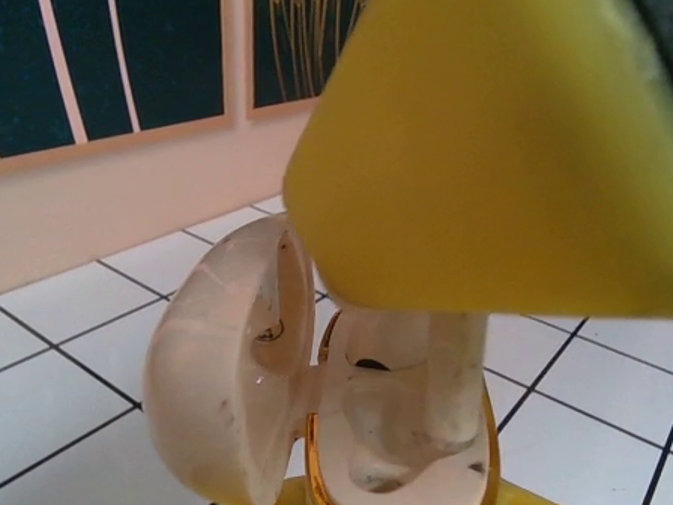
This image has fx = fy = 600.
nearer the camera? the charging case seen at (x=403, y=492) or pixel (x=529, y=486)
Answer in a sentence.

When the charging case seen at (x=403, y=492) and pixel (x=529, y=486) are compared by distance to the camera, the closer is the charging case seen at (x=403, y=492).

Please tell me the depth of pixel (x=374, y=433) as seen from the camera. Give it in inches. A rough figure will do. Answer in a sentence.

The z-distance from the camera to pixel (x=374, y=433) is 3 in.

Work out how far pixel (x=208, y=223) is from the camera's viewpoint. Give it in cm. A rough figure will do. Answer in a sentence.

Along the camera's viewing axis, pixel (x=208, y=223) is 67 cm out.

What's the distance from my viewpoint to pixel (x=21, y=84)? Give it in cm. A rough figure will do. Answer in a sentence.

From where the picture was taken, pixel (x=21, y=84) is about 48 cm away.

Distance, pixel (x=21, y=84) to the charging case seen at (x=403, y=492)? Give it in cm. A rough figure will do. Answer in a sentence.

The charging case seen at (x=403, y=492) lies at a distance from pixel (x=21, y=84) of about 51 cm.

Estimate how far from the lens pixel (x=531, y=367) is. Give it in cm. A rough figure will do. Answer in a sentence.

The camera sees pixel (x=531, y=367) at a depth of 46 cm.

